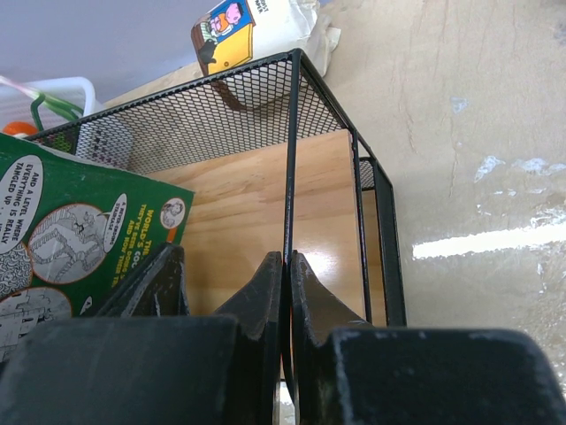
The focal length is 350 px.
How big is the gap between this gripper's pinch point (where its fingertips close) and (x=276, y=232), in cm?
8.1

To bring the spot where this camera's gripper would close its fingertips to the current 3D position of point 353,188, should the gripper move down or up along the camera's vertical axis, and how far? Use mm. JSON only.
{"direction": "up", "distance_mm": 36}

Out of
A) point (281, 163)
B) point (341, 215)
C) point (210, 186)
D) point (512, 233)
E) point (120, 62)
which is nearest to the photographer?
point (341, 215)

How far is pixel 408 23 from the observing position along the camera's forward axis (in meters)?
0.387

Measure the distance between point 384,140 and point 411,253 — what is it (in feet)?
0.412

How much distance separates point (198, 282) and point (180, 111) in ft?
0.391

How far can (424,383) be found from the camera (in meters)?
0.030

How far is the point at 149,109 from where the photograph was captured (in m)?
0.197

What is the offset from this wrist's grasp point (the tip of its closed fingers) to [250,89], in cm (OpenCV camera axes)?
(-1.9, -8.3, 2.8)

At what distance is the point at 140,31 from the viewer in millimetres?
454

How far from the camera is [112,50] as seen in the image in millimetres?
482

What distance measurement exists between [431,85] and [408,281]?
0.207 m

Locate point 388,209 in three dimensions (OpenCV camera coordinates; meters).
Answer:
(0.093, -0.008, 0.329)

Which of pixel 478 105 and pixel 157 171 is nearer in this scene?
pixel 157 171

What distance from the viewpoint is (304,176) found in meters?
0.227

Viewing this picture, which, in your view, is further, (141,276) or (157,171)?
(157,171)

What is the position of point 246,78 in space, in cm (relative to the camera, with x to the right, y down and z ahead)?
(-2.1, -6.8, 16.9)

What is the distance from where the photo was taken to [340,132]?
0.725ft

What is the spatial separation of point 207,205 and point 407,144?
227 millimetres

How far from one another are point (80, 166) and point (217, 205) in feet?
0.310

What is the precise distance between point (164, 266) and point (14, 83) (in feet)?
1.552

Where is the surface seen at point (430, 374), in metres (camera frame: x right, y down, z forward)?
(0.012, 0.014, 0.030)

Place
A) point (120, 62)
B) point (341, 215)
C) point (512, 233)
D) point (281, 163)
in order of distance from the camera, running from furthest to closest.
point (120, 62), point (512, 233), point (281, 163), point (341, 215)

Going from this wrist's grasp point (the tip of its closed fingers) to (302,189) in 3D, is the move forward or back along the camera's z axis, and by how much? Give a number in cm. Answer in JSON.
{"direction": "forward", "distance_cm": 7.6}

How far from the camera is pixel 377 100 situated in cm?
38.9

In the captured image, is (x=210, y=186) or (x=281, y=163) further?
(x=210, y=186)

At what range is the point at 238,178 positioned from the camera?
0.248m
